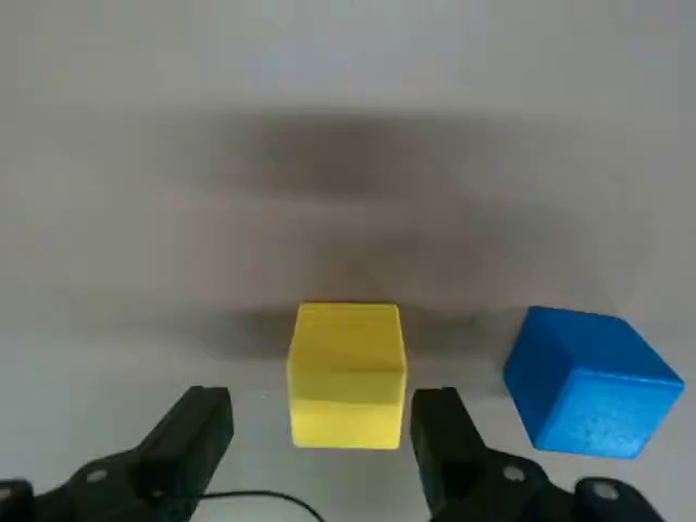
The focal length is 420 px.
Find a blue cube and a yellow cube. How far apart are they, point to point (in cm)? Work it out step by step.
Blue cube: at (586, 381), depth ≈ 16.9 cm
Yellow cube: at (348, 374), depth ≈ 16.5 cm
Difference across the image ≈ 9.6 cm
Depth difference = 16.9 - 16.5 = 0.4 cm
Distance = √(difference across the image² + depth difference²) = √(9.6² + 0.4²) = 9.6 cm
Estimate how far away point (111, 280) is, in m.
0.208
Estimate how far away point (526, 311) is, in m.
0.214
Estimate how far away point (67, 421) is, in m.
0.254
